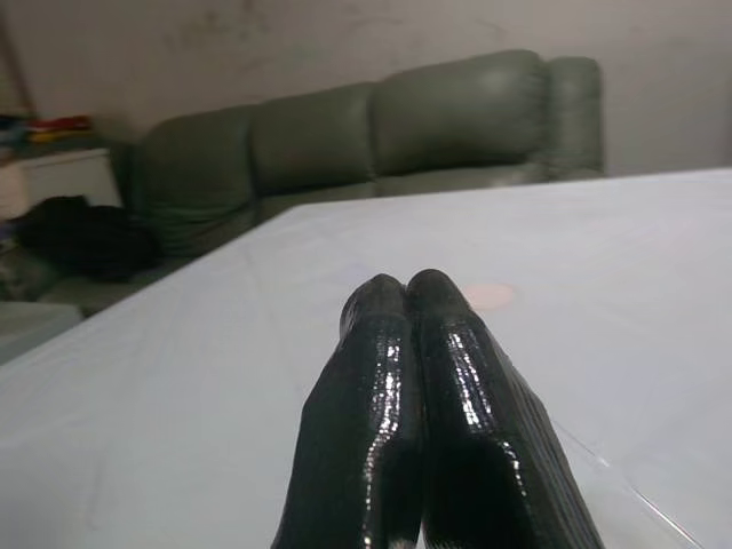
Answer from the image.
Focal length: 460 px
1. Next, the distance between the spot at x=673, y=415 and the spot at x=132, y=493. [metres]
It's about 0.252 metres.
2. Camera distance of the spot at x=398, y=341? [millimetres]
About 69 millimetres from the camera.
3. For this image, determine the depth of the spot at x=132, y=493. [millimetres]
I'd say 220 millimetres.
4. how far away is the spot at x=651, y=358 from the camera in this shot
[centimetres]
Roughly 24.8 centimetres.
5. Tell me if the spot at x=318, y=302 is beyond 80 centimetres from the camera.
No.
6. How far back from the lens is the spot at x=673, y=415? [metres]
It's 0.207 metres away.
